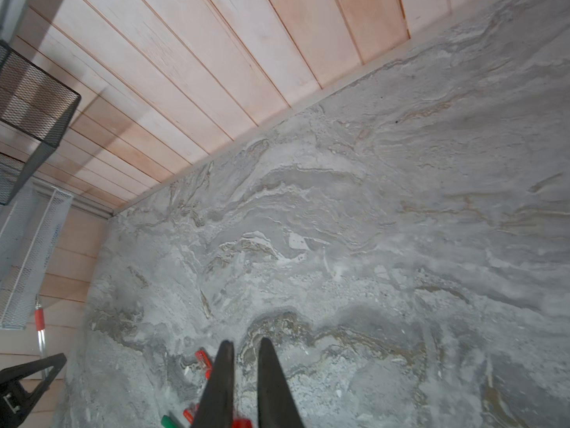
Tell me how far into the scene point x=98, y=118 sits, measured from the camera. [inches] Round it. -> 21 in
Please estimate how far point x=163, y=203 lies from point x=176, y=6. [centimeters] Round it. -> 42 cm
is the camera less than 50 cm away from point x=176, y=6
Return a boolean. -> true
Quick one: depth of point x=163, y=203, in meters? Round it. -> 0.65 m
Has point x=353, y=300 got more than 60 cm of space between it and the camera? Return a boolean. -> false
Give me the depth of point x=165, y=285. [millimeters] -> 526 mm
